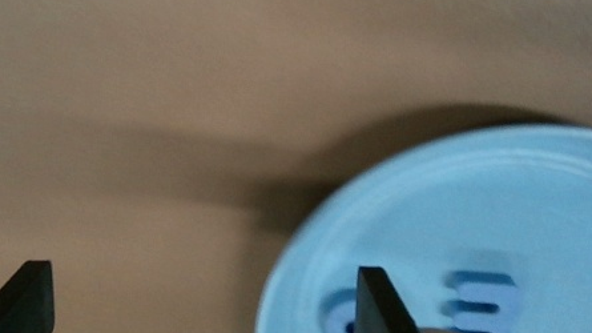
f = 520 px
<question>How far does the blue plate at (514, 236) sit from the gripper fingertips?
Options: 84 millimeters | 27 millimeters | 48 millimeters | 148 millimeters</question>
<answer>148 millimeters</answer>
